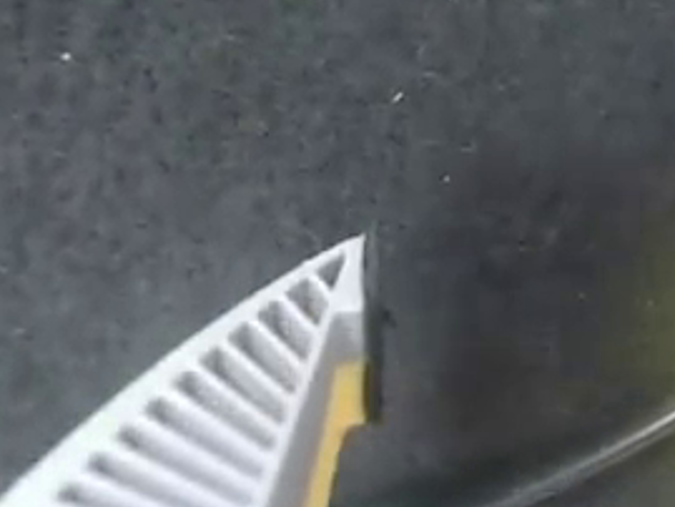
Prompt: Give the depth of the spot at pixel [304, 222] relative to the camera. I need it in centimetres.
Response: ~14.8 centimetres

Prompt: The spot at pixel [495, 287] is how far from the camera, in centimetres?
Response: ~14.7 centimetres

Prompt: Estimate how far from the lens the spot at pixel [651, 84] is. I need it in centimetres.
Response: ~14.3 centimetres

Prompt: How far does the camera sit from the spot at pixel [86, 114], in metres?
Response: ~0.149 metres

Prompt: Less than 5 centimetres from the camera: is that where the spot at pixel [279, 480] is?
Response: no

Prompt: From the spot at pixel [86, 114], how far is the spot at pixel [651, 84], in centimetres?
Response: ~7.2 centimetres

